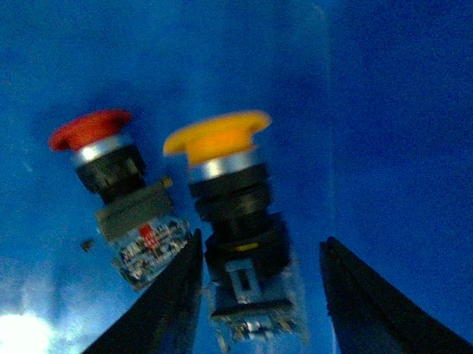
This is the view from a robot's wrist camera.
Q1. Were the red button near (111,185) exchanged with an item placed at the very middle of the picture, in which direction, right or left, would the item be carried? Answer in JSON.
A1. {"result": "left"}

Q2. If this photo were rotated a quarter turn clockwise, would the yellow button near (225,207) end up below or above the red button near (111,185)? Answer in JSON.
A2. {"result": "below"}

